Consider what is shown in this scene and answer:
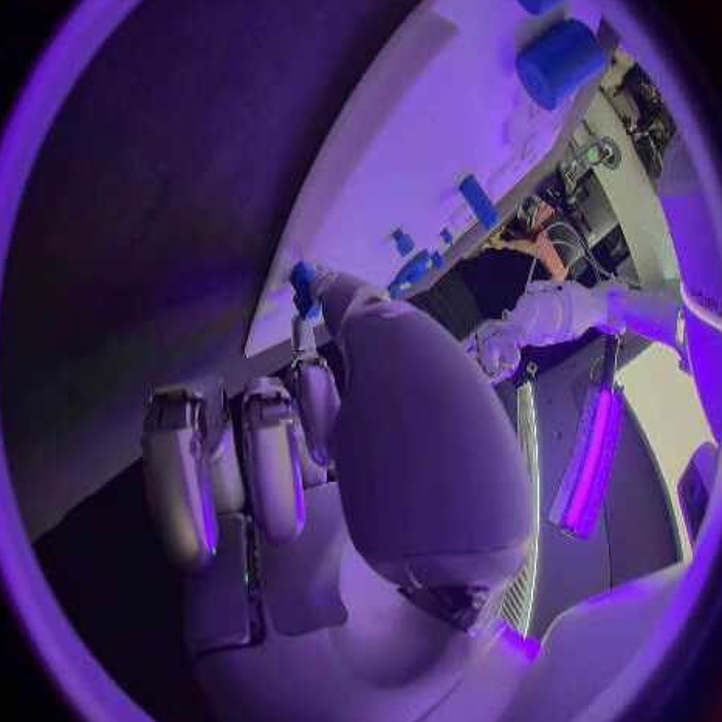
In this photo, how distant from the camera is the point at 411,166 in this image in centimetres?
8.7

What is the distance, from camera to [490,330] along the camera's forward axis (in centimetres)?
41.4

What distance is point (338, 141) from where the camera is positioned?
2.66 inches

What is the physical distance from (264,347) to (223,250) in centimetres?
11.7

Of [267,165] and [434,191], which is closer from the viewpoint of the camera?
[267,165]

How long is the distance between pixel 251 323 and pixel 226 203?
0.096m

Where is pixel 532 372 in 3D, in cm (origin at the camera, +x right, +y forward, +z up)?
(235.1, 231.3, -13.5)

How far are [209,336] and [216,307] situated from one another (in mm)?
28

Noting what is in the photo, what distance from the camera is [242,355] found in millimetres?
183

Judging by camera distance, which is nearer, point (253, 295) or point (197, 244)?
point (197, 244)

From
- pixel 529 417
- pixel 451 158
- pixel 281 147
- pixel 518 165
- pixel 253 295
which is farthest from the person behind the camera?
pixel 529 417

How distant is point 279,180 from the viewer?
7.5cm

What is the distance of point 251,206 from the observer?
7.6cm

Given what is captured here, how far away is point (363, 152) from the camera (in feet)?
0.220

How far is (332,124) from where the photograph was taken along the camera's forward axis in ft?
0.214

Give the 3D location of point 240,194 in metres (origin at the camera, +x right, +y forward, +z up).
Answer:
(-0.050, 0.068, 0.055)

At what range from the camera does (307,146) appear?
6.9 centimetres

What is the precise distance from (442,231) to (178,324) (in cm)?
29.7

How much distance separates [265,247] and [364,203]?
0.057m

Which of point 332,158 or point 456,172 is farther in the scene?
point 456,172

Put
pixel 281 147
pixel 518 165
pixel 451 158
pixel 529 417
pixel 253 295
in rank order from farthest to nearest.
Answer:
pixel 529 417 → pixel 518 165 → pixel 253 295 → pixel 451 158 → pixel 281 147

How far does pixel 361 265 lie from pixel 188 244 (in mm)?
127

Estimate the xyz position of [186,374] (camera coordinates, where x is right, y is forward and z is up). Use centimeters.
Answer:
(-14.1, 13.4, -0.9)
